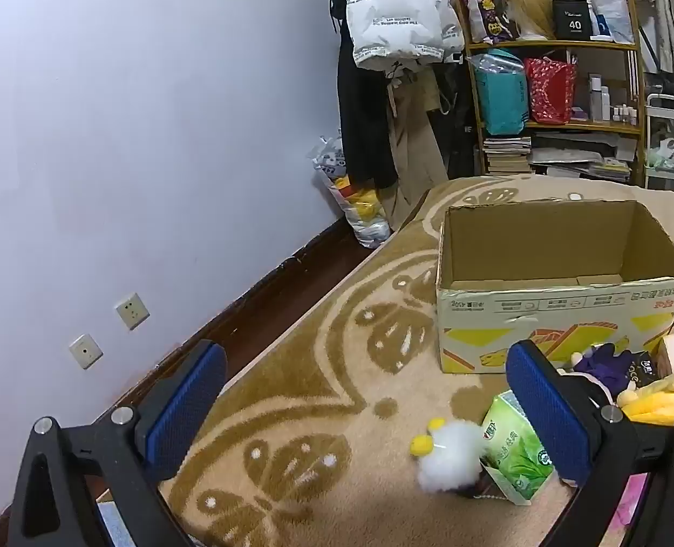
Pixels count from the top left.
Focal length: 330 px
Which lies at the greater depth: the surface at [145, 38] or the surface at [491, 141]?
the surface at [491, 141]

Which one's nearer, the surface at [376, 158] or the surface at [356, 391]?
the surface at [356, 391]

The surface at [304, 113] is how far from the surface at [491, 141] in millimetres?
742 mm

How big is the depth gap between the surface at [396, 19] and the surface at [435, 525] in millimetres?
571 mm

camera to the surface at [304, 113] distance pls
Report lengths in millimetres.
1204 mm

